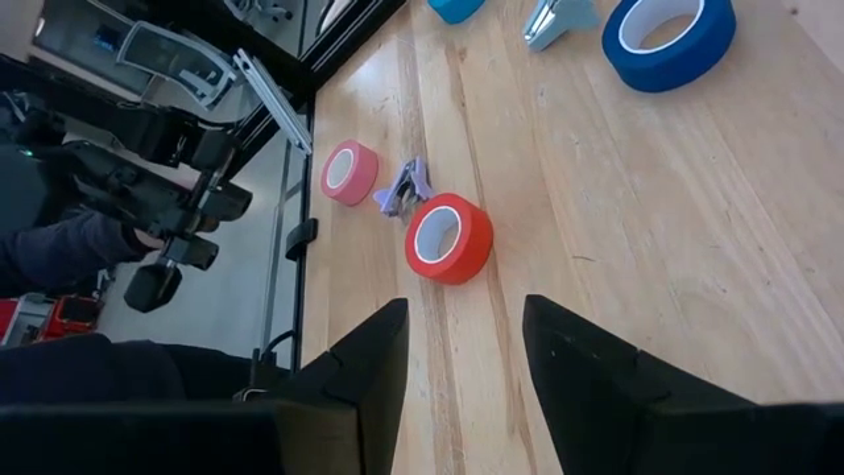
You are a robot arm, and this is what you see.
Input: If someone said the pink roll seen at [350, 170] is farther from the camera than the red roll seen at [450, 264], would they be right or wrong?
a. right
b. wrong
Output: a
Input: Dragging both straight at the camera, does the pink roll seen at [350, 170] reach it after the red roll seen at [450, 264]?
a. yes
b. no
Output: a
